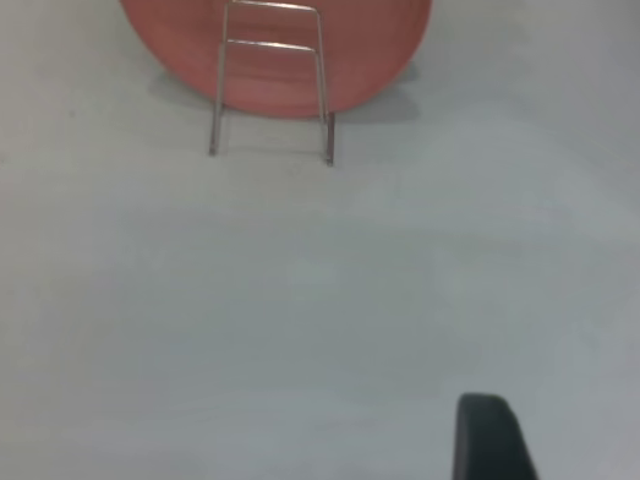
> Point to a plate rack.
x=271, y=47
